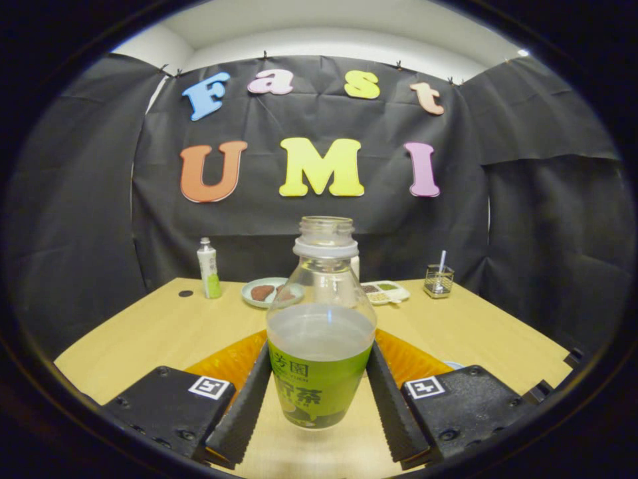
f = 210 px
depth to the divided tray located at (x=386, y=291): 627 mm
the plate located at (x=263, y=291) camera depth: 620 mm
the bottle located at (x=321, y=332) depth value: 92 mm
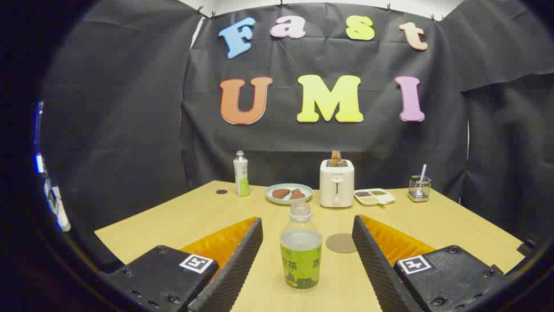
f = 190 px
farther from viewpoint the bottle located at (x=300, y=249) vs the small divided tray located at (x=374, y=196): the small divided tray
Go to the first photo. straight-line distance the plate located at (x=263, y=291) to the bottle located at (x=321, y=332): 570 mm
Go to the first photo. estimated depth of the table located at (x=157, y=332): 331 mm
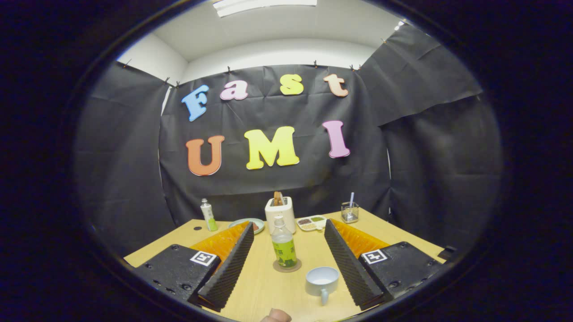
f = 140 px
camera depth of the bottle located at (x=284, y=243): 313 mm
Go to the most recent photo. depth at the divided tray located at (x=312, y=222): 663 mm
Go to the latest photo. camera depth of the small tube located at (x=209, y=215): 598 mm
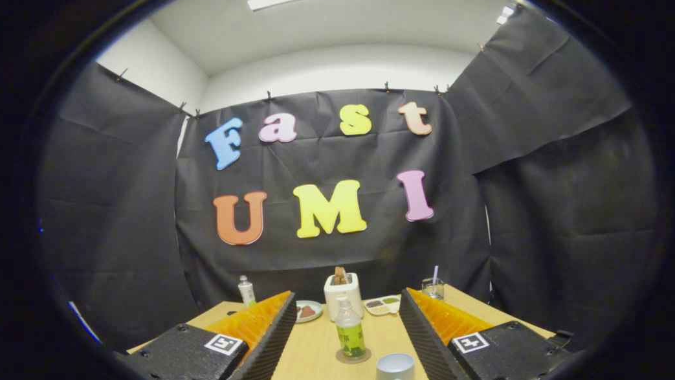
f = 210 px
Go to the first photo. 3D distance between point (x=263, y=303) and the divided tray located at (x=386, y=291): 370 mm
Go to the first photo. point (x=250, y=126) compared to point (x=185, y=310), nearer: point (x=185, y=310)
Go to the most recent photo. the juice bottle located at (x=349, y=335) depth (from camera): 347 mm
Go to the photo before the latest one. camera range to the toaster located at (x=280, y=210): 554 mm
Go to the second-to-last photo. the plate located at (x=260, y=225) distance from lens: 666 mm
